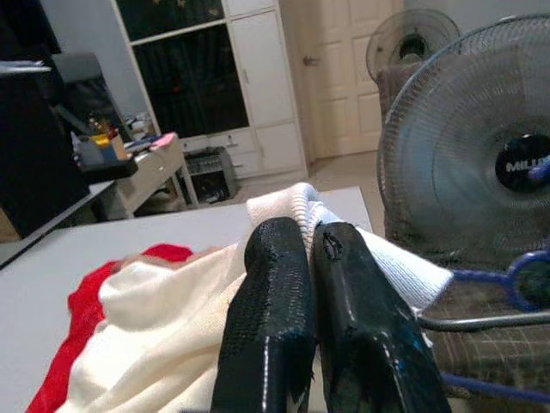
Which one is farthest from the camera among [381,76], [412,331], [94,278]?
[381,76]

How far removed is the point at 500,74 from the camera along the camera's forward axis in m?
0.56

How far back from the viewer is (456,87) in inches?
22.78

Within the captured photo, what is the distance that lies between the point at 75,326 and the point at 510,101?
0.71 metres

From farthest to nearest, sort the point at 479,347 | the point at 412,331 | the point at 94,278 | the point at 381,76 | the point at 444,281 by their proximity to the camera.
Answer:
the point at 381,76, the point at 479,347, the point at 94,278, the point at 444,281, the point at 412,331

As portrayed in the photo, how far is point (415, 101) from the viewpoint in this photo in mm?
611

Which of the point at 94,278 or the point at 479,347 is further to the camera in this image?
the point at 479,347

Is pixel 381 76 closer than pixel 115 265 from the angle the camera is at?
No

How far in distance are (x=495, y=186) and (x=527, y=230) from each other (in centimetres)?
11.5

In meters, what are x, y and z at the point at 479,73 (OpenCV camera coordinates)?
(0.330, -0.217, 0.569)

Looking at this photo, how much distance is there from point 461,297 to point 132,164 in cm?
95.1

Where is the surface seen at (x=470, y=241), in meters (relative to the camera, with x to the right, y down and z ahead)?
(0.385, 0.070, 0.693)

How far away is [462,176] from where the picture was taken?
0.61 metres

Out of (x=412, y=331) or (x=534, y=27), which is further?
(x=534, y=27)

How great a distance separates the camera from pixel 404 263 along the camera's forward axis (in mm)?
98

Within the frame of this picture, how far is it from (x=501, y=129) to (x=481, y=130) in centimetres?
2.9

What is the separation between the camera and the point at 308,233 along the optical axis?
0.301 ft

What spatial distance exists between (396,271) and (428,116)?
0.58m

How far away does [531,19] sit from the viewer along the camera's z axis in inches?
21.51

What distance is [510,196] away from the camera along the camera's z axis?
0.59 metres

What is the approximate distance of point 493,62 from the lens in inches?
22.14

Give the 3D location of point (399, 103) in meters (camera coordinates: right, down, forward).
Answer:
(0.220, -0.184, 0.628)

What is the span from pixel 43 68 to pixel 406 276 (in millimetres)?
1078
